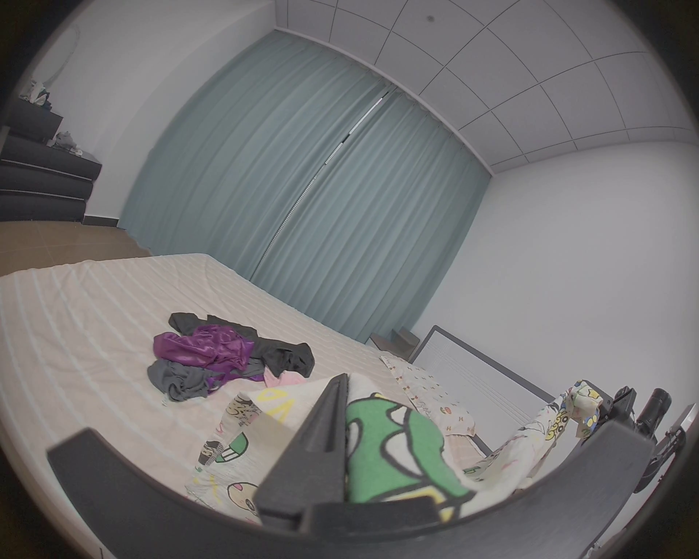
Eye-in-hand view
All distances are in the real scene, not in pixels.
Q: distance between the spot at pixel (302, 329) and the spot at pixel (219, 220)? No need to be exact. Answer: 119 centimeters
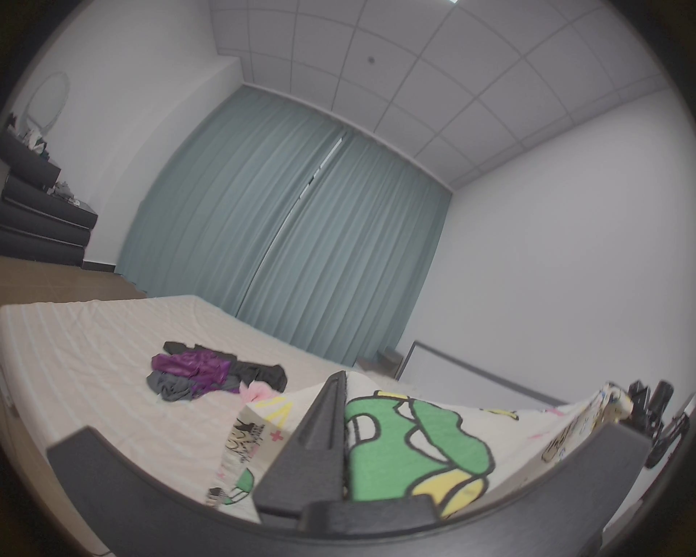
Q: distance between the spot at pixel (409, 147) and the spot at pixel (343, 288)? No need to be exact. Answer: 188 centimeters
